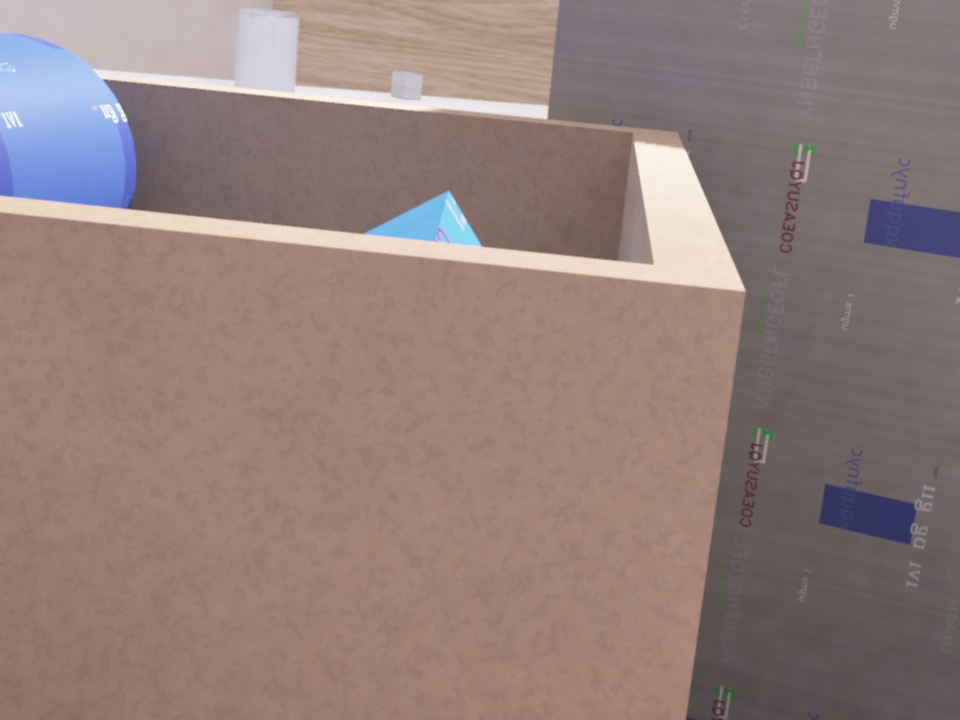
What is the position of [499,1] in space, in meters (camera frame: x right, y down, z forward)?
(0.041, -0.755, 3.209)

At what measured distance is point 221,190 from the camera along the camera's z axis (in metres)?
0.40

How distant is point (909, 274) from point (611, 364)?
210 millimetres

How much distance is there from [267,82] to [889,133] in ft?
5.00

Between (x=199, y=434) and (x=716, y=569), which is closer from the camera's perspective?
(x=199, y=434)

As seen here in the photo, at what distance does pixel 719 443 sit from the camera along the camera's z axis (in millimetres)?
208

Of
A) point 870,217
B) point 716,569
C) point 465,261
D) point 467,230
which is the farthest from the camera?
point 716,569

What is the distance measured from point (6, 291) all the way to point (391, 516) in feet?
0.20

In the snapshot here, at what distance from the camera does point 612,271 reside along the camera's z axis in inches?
8.15

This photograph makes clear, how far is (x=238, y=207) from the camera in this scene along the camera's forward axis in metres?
0.40

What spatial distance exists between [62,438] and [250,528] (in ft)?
0.10

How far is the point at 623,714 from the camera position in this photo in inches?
8.62

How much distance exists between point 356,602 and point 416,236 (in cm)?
9.5

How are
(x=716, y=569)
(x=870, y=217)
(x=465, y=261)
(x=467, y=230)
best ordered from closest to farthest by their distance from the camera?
(x=465, y=261), (x=467, y=230), (x=870, y=217), (x=716, y=569)

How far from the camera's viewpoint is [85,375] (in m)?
0.21

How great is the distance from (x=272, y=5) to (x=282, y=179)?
3.33 metres

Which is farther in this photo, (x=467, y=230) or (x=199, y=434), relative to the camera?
(x=467, y=230)

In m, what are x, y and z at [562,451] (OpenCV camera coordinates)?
(0.011, 0.013, 0.210)

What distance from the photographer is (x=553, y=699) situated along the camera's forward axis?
0.719 feet

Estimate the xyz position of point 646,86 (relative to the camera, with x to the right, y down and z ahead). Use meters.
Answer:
(0.045, -0.074, 0.413)

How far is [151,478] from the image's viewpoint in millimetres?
216

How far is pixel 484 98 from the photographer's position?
3270 mm

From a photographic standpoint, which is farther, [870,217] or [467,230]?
[870,217]
